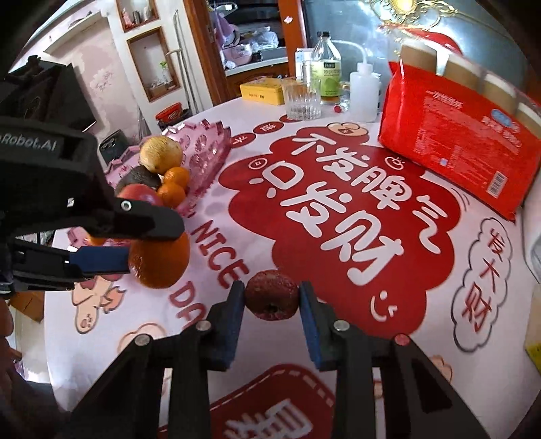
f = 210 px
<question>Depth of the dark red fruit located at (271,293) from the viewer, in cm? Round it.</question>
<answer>11 centimetres.</answer>
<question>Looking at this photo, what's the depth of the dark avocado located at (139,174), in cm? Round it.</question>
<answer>25 centimetres.</answer>
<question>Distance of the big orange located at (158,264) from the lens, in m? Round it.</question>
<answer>0.10 metres.</answer>
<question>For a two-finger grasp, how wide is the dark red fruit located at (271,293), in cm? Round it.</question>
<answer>3 centimetres.</answer>
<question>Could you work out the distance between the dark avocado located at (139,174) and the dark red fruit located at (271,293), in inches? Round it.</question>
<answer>11 inches.</answer>
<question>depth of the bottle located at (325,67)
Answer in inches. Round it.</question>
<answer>14 inches.</answer>
